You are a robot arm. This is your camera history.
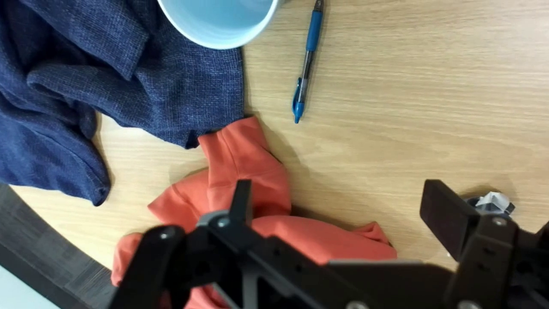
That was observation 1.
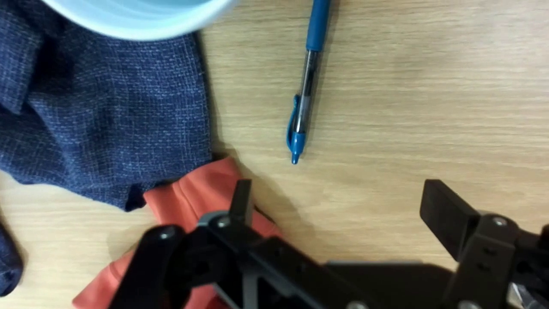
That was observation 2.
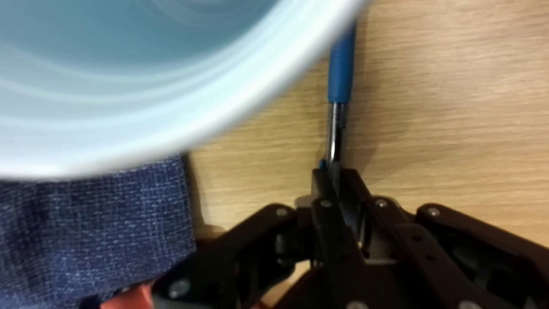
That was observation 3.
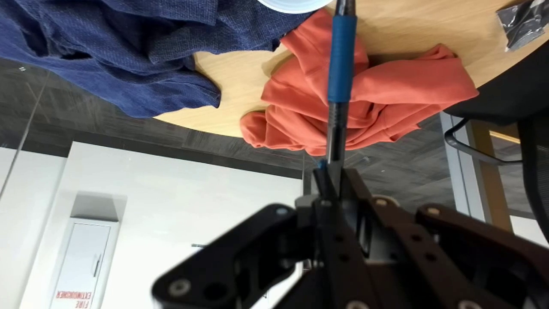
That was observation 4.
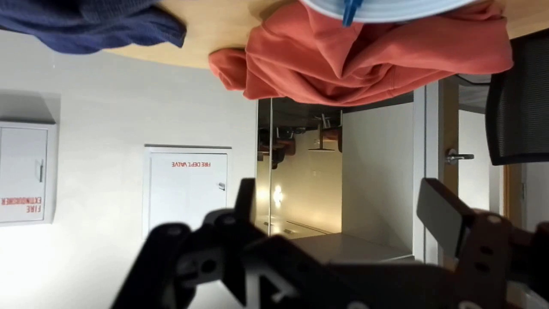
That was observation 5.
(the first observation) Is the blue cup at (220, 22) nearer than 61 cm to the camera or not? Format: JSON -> {"estimate": true}
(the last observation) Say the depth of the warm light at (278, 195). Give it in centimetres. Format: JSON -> {"estimate_cm": 512.3}
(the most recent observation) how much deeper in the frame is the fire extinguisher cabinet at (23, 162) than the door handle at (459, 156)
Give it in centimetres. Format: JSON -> {"estimate_cm": 57.0}
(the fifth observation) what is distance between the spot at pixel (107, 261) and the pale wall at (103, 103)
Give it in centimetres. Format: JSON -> {"estimate_cm": 125.6}
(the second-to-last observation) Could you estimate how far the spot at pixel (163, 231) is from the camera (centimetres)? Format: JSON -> {"estimate_cm": 273.7}
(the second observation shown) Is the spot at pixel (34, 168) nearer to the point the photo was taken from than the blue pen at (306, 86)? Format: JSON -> {"estimate": false}
